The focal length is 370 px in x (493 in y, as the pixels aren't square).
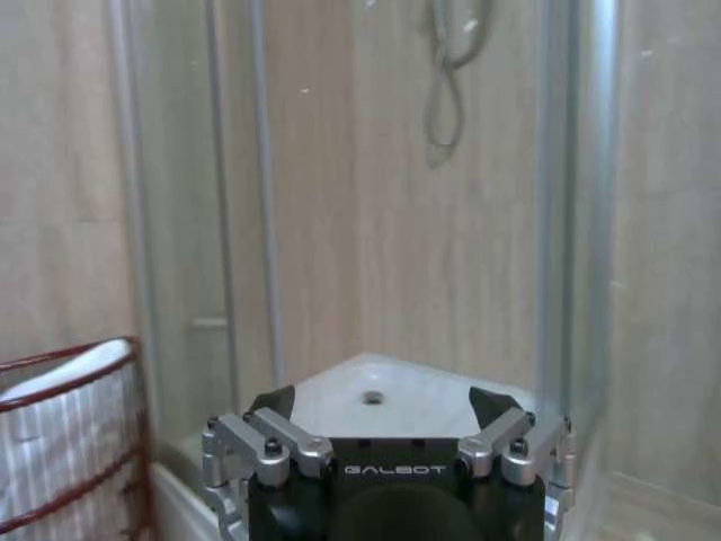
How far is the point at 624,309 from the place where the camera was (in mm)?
731

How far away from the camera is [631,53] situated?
68.1 centimetres

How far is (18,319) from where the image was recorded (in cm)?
66.6

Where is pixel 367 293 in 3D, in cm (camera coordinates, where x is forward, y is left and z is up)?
(111.4, -0.3, -4.6)

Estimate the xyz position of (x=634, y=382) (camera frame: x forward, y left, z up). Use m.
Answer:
(0.747, -0.549, -0.169)

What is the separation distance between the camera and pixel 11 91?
65.8cm

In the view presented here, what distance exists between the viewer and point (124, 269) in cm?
76.5

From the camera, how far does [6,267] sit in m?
0.659

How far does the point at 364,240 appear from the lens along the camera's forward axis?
109.9 centimetres

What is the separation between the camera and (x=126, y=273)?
765 mm

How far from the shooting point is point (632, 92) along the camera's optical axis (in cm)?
68.8
